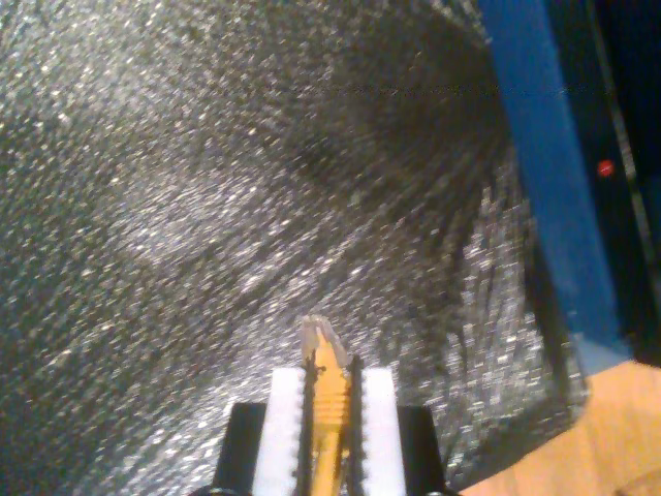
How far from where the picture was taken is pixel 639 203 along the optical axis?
17.03 inches

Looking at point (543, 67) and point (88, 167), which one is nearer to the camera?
point (88, 167)

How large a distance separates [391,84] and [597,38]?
153 mm

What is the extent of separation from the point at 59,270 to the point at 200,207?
76 millimetres

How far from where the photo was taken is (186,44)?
335 mm

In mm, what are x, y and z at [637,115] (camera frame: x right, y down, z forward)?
(199, -87, 421)

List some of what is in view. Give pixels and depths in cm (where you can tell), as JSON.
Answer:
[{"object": "yellow-orange cable", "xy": [327, 417]}, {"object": "black bubble-wrap sheet", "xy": [185, 206], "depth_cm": 33.5}]

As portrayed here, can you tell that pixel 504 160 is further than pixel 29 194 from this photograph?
Yes

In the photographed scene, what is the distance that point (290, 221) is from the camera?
0.351 m

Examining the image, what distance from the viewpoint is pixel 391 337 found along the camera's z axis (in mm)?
361

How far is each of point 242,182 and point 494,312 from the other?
0.552 ft

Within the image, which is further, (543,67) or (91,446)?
(543,67)

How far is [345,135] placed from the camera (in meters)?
0.362

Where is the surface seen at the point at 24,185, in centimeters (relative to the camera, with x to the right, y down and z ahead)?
(-15.4, -3.0, 31.2)

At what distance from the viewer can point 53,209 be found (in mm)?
316

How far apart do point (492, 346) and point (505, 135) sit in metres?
0.130

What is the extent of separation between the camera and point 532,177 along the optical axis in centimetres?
43.5

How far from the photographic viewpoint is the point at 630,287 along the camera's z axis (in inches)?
17.63
